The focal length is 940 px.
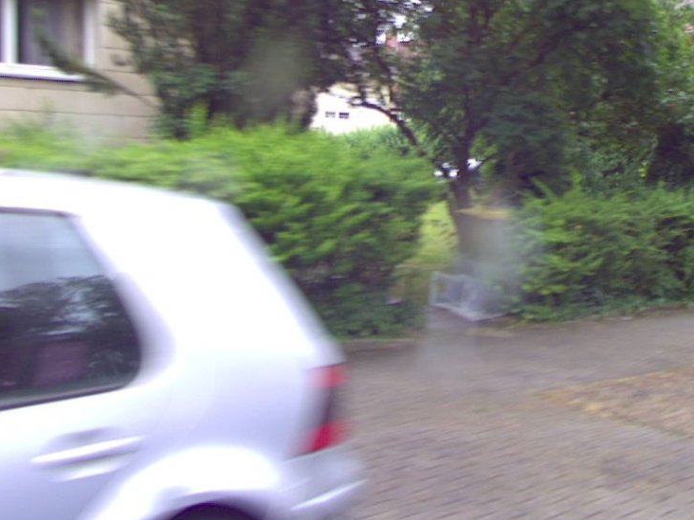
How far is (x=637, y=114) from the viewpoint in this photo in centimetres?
1333

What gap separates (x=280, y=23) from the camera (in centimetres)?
932

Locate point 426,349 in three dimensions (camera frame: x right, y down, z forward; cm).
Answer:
(66, 71, 784)

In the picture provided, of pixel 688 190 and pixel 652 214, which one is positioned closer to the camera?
pixel 652 214

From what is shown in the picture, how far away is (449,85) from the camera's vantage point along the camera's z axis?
11.4 meters

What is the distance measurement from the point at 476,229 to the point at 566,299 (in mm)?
1226

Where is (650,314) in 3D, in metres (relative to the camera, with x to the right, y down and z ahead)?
(3.34, 0.57, 10.36)

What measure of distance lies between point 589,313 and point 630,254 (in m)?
1.14

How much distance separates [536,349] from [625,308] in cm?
299

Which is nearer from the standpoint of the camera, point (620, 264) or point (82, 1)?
point (620, 264)

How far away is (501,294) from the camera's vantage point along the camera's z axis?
10049 millimetres

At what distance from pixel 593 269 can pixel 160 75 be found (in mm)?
5186

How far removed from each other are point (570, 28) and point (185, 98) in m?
4.14

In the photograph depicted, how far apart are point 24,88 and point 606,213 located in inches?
270

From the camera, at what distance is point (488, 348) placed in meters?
7.94

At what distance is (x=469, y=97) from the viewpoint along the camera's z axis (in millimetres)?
10981

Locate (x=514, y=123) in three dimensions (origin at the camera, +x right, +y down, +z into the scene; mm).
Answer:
(1791, -1410, 9990)

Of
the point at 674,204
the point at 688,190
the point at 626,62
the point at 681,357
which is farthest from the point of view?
the point at 688,190

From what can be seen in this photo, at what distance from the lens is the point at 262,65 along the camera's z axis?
27.6 ft

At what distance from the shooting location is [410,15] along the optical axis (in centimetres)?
1026

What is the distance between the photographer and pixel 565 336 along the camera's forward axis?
887 cm

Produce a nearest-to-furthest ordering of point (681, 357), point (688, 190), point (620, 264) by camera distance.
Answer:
point (681, 357), point (620, 264), point (688, 190)
